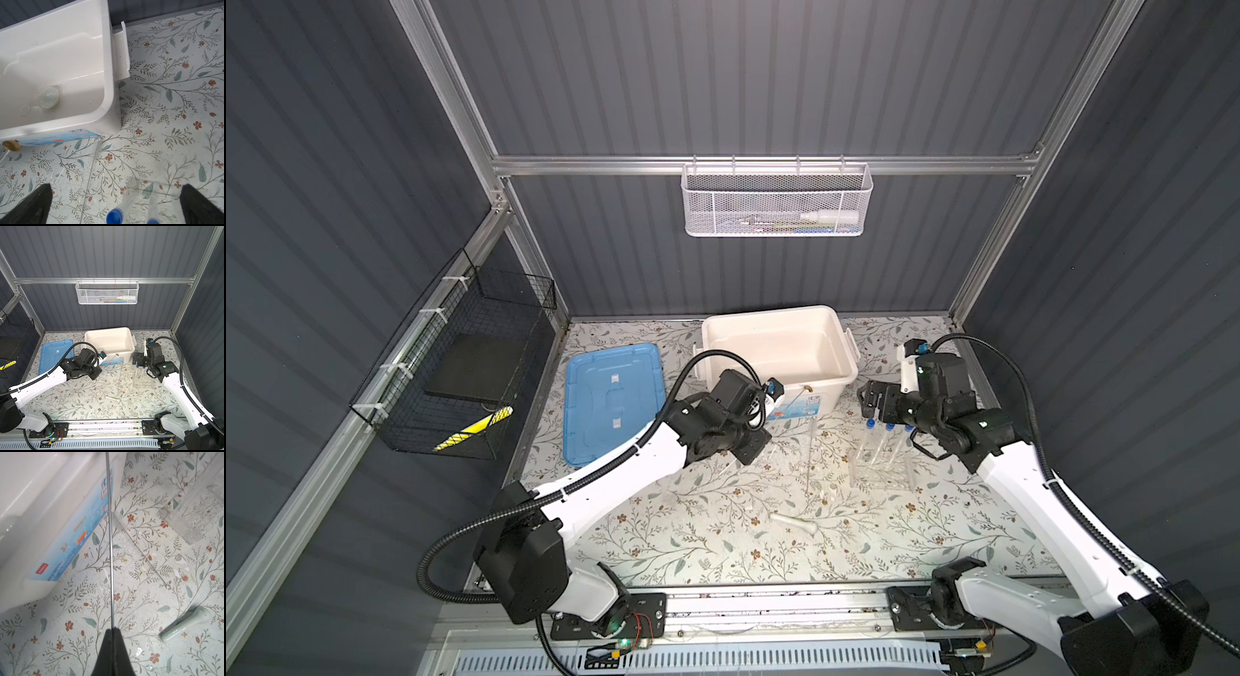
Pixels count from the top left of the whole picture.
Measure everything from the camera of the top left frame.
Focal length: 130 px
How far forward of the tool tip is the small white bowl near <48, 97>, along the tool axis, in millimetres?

326 mm

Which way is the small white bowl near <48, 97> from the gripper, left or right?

left

